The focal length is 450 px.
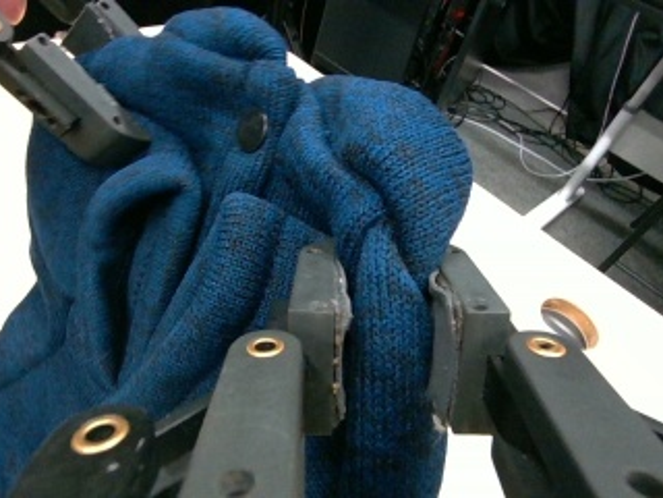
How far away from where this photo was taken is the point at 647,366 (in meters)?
0.347

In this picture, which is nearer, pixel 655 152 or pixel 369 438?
pixel 369 438

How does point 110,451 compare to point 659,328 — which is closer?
point 110,451

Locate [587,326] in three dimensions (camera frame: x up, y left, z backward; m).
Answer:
(-0.063, -0.209, -0.363)

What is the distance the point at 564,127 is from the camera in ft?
6.408

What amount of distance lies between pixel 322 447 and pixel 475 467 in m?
0.215

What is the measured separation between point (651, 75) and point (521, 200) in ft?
1.796

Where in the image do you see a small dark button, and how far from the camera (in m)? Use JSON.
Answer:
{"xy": [249, 129], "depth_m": 0.124}

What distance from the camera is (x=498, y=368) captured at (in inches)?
2.73

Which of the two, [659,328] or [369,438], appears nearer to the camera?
[369,438]

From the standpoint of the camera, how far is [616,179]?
1695 millimetres

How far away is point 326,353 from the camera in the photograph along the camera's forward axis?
72 mm

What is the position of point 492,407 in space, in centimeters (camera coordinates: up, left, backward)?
(-2.6, -2.6, -7.2)

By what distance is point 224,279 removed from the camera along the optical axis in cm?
9.4

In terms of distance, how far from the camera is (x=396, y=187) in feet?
0.278

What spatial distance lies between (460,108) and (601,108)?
55.3cm

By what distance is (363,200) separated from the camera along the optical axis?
8.7 centimetres

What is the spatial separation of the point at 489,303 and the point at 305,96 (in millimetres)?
68
